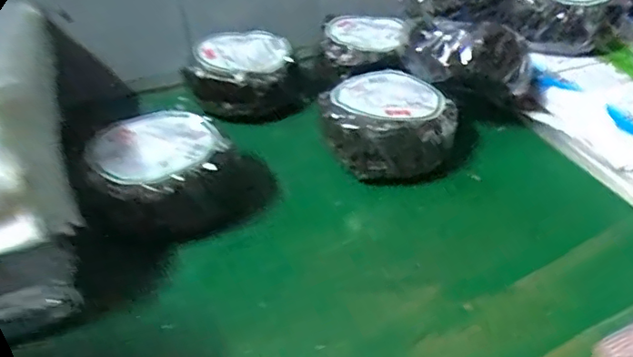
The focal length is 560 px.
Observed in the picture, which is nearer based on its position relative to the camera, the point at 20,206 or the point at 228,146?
the point at 20,206

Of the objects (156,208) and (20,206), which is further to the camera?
(156,208)

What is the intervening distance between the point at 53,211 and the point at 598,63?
0.783 m

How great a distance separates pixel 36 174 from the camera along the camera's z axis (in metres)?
0.531

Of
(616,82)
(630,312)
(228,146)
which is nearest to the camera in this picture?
(630,312)

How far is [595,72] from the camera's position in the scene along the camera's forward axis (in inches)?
33.57

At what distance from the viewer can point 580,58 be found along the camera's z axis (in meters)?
0.869

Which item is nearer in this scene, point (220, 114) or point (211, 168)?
point (211, 168)

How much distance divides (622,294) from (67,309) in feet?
1.892

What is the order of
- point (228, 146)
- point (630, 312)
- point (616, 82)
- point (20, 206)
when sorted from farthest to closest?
point (616, 82) > point (228, 146) > point (630, 312) > point (20, 206)

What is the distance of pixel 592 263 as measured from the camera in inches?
24.65

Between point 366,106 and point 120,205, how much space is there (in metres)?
0.330

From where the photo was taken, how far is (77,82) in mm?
909

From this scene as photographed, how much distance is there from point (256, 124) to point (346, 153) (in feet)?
0.710

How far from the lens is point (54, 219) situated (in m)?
0.535

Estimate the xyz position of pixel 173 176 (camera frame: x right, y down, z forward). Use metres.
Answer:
(-0.160, -0.003, 0.631)

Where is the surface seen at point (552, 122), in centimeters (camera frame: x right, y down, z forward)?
(34.5, -8.2, 82.3)

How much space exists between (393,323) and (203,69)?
0.482 m

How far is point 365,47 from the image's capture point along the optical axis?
35.35 inches

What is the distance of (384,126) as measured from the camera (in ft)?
2.316

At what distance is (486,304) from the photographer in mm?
593

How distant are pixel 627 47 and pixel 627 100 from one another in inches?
5.01

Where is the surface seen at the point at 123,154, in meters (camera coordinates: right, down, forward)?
(-0.230, -0.029, 0.671)
